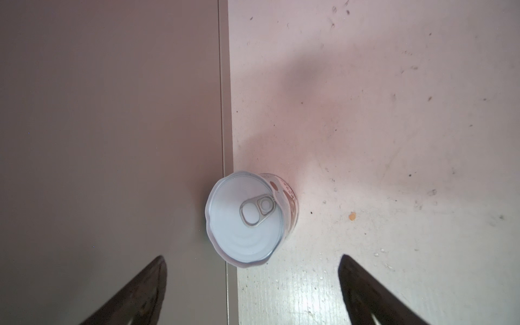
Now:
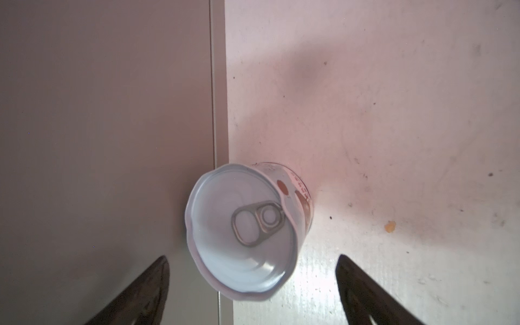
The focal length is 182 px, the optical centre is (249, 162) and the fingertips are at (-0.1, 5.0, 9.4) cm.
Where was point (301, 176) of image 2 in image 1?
[288, 183]
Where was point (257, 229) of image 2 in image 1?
[258, 214]
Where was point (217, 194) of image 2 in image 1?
[229, 192]
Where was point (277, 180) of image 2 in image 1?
[270, 181]
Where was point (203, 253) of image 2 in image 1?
[218, 236]
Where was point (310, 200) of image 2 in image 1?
[295, 199]
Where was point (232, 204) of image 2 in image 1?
[240, 198]
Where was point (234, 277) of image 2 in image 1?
[241, 252]
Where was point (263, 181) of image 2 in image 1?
[261, 182]
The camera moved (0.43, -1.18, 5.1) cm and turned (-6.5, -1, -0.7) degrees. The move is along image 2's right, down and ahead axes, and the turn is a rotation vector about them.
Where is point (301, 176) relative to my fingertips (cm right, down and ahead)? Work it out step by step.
Match in image 1: (288, 183)
Lens distortion: small, but non-square pixels can throw off triangulation
Estimated depth ~ 15.0 cm
Right of the camera = (x - centre x) * depth / focal length = (301 - 249) * 15.0 / 182 = 4.3 cm
Down from the camera = (y - centre y) * depth / focal length = (176 - 162) * 15.0 / 182 = 1.2 cm
From the fingertips = (right, down, depth) - fingertips = (4.3, 1.2, 15.0) - (-0.1, 5.0, 9.4) = (4.4, -3.8, 5.6) cm
Would closing now pinch that exact spot? no
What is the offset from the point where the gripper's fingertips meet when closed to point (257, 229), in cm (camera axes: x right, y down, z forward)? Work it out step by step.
Match in image 1: (258, 214)
Lens distortion: small
With the camera's turn undone = (258, 214) rotated by (6.5, 1, 0.7) degrees = (260, 192)
Disparity in y = 192 - 229 = -37 px
Pixels from centre = 192 - 162 = 30 px
Depth = (focal length * move down - pixels from centre * move ahead) / disparity = (182 * (-1.18) - 30 * 5.1) / (-37) = (-214.76 - 153) / (-37) = -367.76 / (-37) = 9.9 cm
Right of the camera ~ 0.5 cm
Down from the camera ~ 3.4 cm
From the fingertips = (right, down, depth) - fingertips = (0.5, 3.4, 9.9) - (-0.1, 5.0, 9.4) = (0.6, -1.6, 0.5) cm
Would closing now pinch that exact spot? maybe
